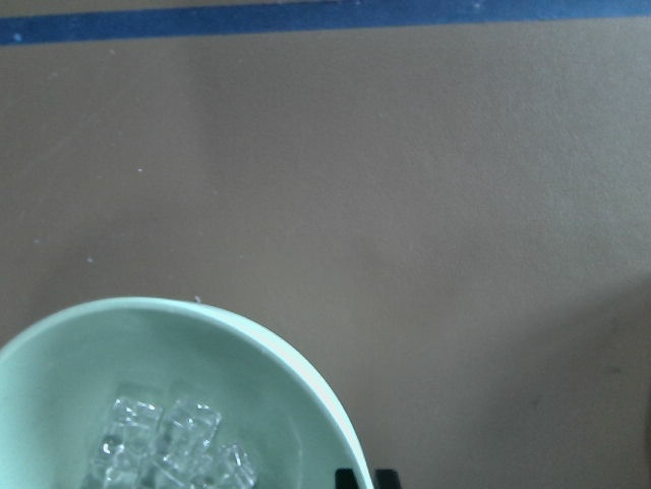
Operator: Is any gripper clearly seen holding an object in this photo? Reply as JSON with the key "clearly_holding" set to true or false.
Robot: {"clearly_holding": false}
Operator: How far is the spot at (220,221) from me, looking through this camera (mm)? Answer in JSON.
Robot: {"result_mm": 182}
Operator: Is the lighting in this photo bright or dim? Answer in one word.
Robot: Dim
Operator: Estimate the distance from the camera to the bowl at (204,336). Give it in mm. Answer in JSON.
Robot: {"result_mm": 179}
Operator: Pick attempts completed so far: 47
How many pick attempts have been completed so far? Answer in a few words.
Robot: 47 pick attempts
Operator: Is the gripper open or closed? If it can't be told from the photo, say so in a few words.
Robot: Can't tell from this photo
